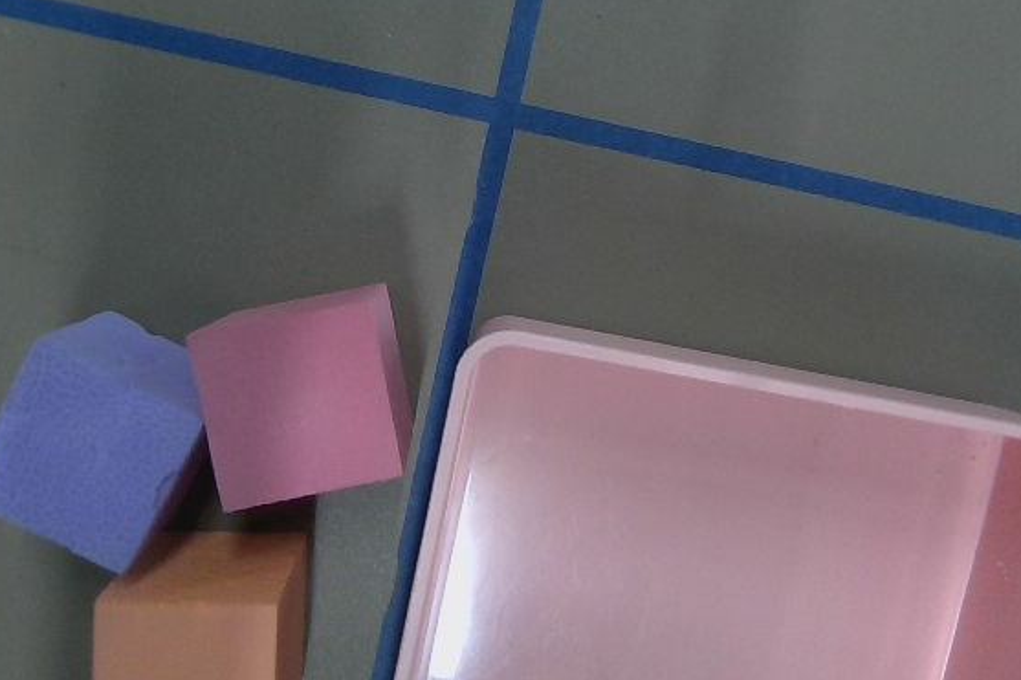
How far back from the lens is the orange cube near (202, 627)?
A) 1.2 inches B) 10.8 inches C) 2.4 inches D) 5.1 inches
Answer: B) 10.8 inches
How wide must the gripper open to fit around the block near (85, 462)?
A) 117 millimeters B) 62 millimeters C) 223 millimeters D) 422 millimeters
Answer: B) 62 millimeters
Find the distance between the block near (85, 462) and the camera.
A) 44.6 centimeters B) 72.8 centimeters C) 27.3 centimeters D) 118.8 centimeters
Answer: C) 27.3 centimeters
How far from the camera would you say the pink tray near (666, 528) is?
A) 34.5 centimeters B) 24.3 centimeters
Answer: A) 34.5 centimeters
